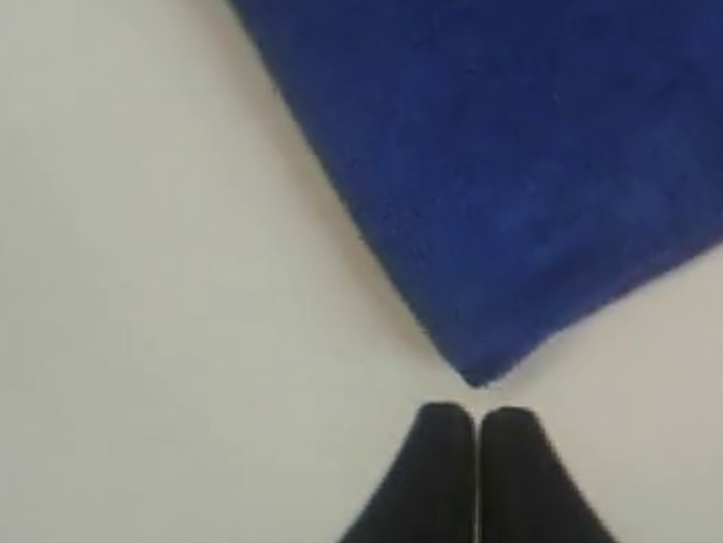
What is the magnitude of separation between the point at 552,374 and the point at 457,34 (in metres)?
0.071

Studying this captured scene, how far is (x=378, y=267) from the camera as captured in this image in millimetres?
207

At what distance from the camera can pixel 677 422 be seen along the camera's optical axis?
210mm

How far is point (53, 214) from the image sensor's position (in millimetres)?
205

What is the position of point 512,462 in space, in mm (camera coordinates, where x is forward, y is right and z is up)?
(101, 15, -19)

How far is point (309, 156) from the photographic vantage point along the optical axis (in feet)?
0.669

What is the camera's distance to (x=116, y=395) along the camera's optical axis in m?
0.209

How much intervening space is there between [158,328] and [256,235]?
0.026 m

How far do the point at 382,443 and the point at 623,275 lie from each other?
5.9cm

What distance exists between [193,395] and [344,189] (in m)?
0.050

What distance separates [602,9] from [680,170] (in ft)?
0.118

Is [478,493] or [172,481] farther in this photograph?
[172,481]

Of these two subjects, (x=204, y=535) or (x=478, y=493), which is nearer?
(x=478, y=493)

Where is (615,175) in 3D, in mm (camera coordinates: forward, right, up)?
(201, 50, 19)

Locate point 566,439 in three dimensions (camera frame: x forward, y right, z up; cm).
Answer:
(21.0, 4.2, -3.4)

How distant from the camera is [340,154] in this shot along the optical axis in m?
0.199

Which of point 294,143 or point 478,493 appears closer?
point 478,493

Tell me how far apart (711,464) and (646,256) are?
0.152 feet

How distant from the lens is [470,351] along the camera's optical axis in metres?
0.203

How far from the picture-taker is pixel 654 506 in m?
0.212

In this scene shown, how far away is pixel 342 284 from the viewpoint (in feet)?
0.680
